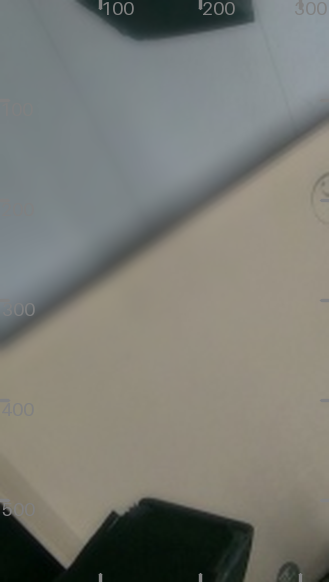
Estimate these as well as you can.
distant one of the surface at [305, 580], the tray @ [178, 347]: the surface at [305, 580]
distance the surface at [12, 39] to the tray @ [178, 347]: 15 centimetres
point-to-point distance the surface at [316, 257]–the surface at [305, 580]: 23 centimetres
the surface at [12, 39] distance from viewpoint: 16 centimetres
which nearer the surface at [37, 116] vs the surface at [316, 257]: the surface at [37, 116]
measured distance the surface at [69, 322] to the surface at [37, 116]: 8 centimetres
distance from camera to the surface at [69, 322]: 21 centimetres
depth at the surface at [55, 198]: 19 centimetres
